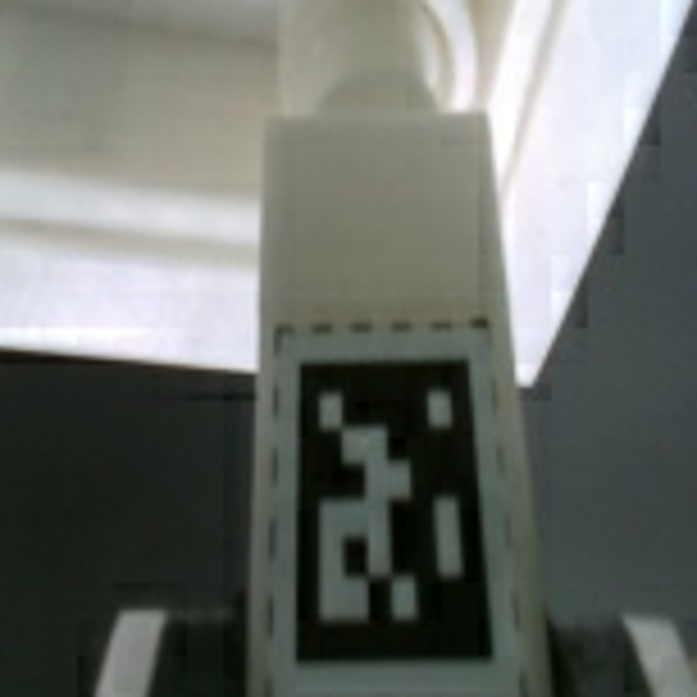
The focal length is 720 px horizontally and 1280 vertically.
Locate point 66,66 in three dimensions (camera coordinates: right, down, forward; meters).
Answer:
(-0.056, -0.032, 0.142)

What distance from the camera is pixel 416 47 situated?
99 mm

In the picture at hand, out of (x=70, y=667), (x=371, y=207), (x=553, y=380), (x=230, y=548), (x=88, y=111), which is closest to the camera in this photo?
(x=371, y=207)

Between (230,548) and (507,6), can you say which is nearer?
(507,6)

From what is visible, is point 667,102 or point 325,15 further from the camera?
point 667,102

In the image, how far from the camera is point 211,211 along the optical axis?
142mm

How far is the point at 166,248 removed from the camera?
0.468ft

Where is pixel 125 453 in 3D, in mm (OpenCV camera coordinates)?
(-69, 18, 224)

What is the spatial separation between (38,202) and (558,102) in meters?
0.097

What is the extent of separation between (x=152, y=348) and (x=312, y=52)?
2.74 inches

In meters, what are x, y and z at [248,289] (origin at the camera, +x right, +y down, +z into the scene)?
(-0.021, -0.007, 0.147)

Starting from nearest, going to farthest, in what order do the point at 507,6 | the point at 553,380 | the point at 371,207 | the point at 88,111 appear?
the point at 371,207, the point at 507,6, the point at 88,111, the point at 553,380

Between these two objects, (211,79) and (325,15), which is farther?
(211,79)

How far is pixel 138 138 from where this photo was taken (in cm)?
14.0

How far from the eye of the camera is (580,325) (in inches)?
8.10

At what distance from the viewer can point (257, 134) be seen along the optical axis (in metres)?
0.144

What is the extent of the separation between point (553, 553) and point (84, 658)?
186 millimetres

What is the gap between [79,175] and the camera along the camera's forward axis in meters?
0.137

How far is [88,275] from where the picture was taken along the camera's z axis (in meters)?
0.143

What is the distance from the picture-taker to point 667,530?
26.6 centimetres

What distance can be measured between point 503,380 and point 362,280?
1.8 cm
